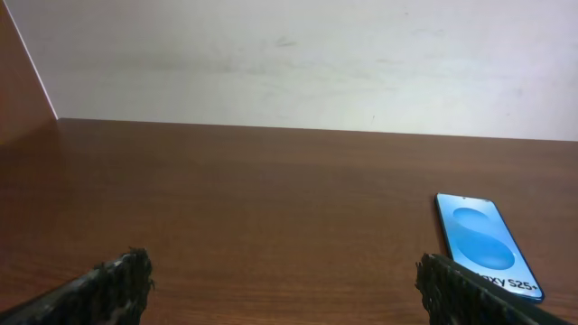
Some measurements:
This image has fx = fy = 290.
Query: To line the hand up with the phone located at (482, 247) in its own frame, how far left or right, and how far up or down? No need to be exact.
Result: 22 centimetres to the right, then 16 centimetres down
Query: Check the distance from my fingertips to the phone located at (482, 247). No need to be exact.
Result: 32 centimetres
